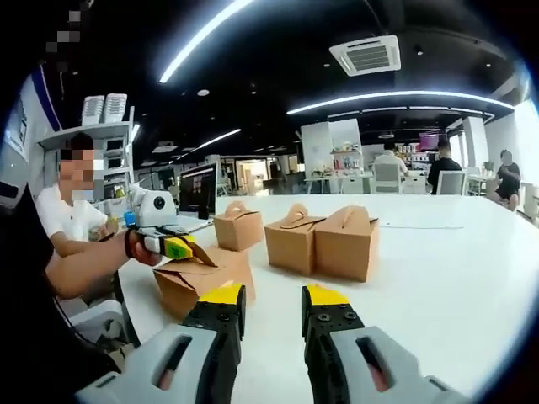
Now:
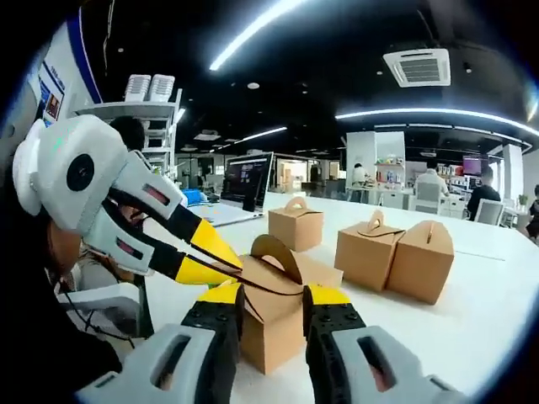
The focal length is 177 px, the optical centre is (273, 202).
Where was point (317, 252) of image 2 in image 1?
[260, 247]
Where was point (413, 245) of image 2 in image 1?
[330, 231]
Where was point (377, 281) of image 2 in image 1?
[304, 266]
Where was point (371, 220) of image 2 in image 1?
[290, 213]
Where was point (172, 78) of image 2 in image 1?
[124, 96]
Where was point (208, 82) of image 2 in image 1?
[159, 94]
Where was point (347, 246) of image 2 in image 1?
[272, 239]
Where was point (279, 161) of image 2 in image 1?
[237, 163]
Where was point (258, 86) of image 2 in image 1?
[207, 92]
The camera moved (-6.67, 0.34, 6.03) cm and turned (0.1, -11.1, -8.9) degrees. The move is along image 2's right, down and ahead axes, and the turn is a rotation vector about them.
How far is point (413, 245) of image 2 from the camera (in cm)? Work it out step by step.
Same point in image 1: (330, 231)
Lens distortion: too large to triangulate
Depth ≈ 18.0 cm
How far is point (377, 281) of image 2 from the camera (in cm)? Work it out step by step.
Same point in image 1: (304, 266)
Lens distortion: too large to triangulate
Depth ≈ 21.1 cm
